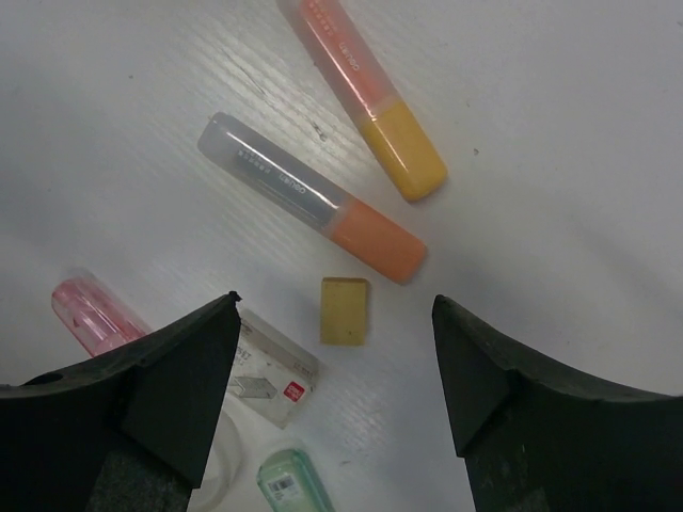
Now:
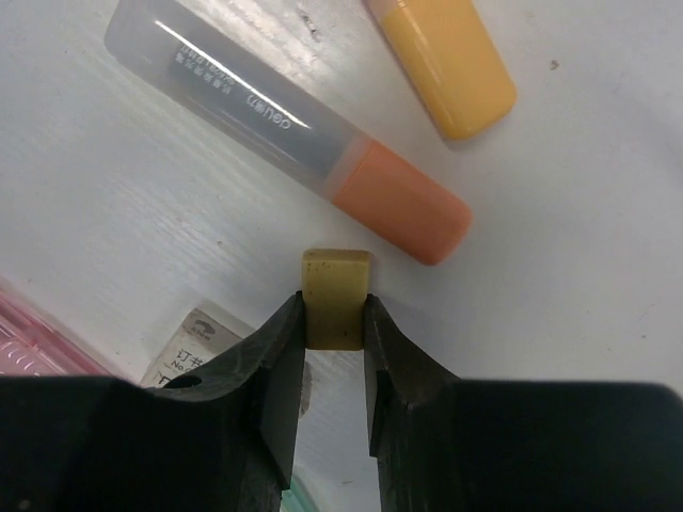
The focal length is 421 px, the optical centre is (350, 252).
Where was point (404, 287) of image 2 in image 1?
[385, 301]
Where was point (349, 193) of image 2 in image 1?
[342, 233]
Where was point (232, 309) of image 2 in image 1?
[264, 317]
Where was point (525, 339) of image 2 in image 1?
hidden
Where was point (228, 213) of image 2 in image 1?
[265, 249]
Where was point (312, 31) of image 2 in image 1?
[320, 135]
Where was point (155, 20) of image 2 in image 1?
[227, 132]
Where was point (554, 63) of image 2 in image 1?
[476, 151]
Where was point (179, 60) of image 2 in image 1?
[240, 154]
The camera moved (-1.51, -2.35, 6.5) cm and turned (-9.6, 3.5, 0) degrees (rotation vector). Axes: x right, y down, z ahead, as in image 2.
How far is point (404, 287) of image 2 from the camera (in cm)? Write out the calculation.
Same point in image 1: (385, 301)
Lens distortion: small
Without the rotation = (385, 301) rotated by (9.6, -3.5, 0) degrees = (359, 230)
Shift in y = 230 - 287 = -57 px
Pixels from centre = 230 - 252 = -22 px
Depth = (focal length * move down - pixels from centre * move ahead) / shift = (421 * (-2.35) - (-22) * 6.5) / (-57) = (-989.35 - (-143)) / (-57) = -846.35 / (-57) = 14.8 cm
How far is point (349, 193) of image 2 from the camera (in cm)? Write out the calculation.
Same point in image 1: (342, 233)
Lens distortion: small
Without the rotation = (342, 233) rotated by (9.6, -3.5, 0) degrees = (316, 161)
Shift in x = 316 - 349 = -33 px
Pixels from centre = 316 - 350 = -34 px
Depth = (focal length * move right - pixels from centre * move ahead) / shift = (421 * (-1.51) - (-34) * 6.5) / (-33) = (-635.71 - (-221)) / (-33) = -414.71 / (-33) = 12.6 cm
